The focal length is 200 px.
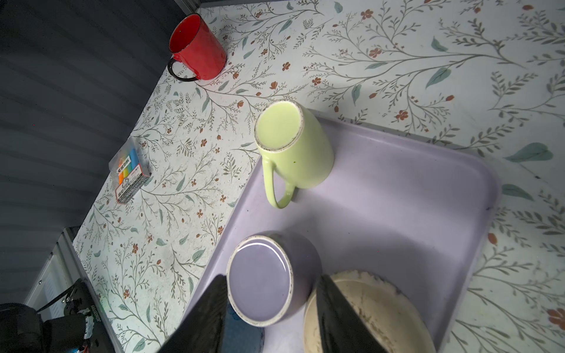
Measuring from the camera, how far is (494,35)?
23.3 centimetres

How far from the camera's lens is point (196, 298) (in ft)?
1.003

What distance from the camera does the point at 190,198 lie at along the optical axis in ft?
1.248

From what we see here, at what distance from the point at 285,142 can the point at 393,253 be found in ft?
0.542

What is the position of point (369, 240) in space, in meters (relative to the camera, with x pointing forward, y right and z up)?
(0.231, 0.113, -0.075)

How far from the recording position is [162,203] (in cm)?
41.2

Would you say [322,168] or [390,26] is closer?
[322,168]

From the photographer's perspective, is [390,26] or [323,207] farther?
[390,26]

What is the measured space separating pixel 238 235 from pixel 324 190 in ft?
0.483

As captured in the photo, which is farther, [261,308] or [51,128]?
[51,128]

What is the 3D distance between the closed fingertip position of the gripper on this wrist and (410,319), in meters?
0.123

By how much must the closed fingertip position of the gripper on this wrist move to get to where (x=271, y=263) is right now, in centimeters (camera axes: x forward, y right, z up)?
(9.4, 0.0, -3.1)

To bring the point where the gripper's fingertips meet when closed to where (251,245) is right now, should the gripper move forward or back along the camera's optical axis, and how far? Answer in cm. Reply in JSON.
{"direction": "forward", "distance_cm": 10.7}

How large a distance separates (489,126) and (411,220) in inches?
4.97

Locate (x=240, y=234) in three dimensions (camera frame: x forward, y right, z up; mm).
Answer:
(308, -49, -90)

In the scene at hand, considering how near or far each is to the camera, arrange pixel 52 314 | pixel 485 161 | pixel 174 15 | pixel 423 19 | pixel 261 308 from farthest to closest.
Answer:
pixel 174 15 > pixel 52 314 > pixel 423 19 > pixel 485 161 > pixel 261 308

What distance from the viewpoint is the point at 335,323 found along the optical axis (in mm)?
69

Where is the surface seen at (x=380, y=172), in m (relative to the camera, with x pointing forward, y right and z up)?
(0.245, 0.133, -0.001)

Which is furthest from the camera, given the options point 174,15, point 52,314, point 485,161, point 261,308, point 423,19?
point 174,15

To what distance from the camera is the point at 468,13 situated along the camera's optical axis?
0.253 metres

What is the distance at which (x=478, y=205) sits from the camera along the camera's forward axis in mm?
197

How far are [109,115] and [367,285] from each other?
717mm

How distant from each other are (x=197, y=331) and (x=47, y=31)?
682 mm

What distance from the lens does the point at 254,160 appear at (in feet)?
1.110

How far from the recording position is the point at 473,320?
18.0 centimetres

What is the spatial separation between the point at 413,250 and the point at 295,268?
133mm

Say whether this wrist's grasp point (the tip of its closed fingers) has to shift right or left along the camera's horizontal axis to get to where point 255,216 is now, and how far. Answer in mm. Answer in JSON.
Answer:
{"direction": "left", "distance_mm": 26}
